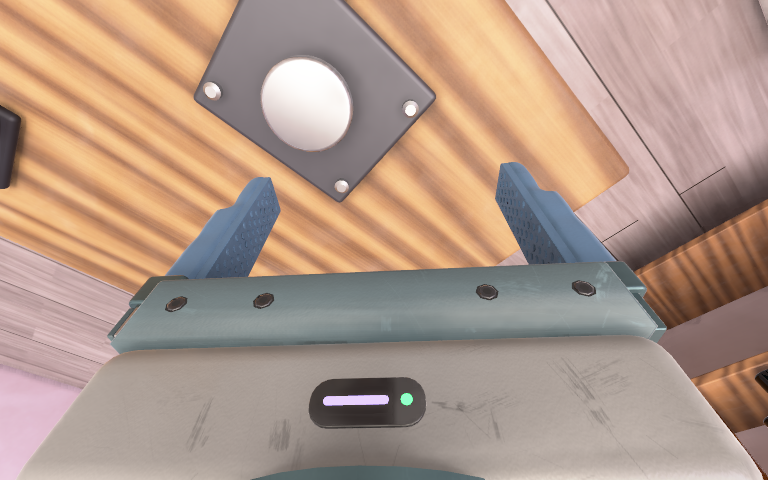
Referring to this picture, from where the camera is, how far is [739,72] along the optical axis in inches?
39.92

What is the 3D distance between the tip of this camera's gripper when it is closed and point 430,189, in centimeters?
22.7

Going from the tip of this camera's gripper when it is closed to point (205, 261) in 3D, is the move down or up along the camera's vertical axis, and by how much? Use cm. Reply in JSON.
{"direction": "down", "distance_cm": 3.3}

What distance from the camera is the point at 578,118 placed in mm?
329

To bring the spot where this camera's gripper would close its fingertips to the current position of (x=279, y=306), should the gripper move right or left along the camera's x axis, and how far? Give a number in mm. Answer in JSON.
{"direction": "left", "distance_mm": 24}

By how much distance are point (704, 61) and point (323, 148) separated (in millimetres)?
1339

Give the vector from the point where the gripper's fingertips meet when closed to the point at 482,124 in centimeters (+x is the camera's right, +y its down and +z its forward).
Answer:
(10.1, -9.3, 17.2)

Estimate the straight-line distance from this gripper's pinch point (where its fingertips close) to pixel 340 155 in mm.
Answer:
198

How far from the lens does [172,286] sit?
0.262 feet

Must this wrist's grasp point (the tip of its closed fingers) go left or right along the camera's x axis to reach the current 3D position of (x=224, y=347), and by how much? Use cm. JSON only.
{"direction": "left", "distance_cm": 3.3}

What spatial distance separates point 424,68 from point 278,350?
30.7 centimetres

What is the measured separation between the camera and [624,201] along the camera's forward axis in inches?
51.10

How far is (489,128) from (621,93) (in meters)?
1.045

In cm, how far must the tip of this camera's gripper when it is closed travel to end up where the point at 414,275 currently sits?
9.2

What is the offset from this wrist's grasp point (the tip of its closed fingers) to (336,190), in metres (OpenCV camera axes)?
(-0.054, -0.029, 0.199)

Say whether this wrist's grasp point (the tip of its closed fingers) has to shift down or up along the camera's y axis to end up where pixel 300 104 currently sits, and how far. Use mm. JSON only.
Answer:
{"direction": "up", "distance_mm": 91}

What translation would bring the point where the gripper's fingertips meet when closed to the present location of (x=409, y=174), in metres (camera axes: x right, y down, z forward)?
(0.029, -0.049, 0.207)

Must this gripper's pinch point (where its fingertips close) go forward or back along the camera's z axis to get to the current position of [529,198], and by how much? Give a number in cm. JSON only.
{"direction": "back", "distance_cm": 3.6}

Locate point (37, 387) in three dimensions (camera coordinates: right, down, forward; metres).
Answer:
(-2.265, 0.964, 2.110)

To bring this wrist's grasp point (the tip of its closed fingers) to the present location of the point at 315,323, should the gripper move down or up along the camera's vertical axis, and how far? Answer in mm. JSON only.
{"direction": "down", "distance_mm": 44}
